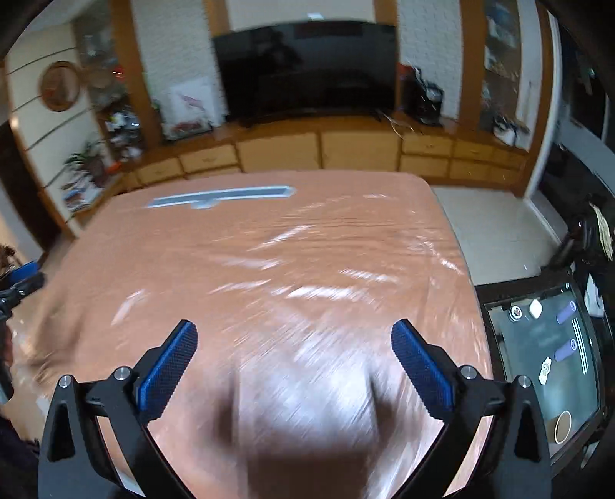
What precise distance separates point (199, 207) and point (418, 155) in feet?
5.507

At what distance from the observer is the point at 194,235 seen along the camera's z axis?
27.7 centimetres

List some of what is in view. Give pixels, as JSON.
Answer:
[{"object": "screen", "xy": [546, 368]}]

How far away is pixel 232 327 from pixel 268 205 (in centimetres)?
16.9

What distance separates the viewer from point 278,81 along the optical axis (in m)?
1.260

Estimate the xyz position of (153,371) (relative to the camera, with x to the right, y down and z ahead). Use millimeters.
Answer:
(-51, 40, 66)

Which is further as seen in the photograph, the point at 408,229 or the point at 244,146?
the point at 244,146

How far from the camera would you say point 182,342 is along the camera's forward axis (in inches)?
3.65

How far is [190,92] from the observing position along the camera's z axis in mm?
1471

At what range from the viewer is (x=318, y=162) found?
1561 millimetres

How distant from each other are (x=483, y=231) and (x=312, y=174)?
154.7 centimetres

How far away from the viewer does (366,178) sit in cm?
32.3

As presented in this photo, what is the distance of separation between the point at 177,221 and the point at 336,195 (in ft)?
0.739

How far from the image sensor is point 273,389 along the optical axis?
0.502 ft

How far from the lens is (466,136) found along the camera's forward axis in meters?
1.288

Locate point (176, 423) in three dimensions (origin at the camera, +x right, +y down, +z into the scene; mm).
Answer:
(-95, 129, 133)

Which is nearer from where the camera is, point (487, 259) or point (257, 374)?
point (257, 374)

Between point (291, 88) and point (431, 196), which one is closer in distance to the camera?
point (431, 196)
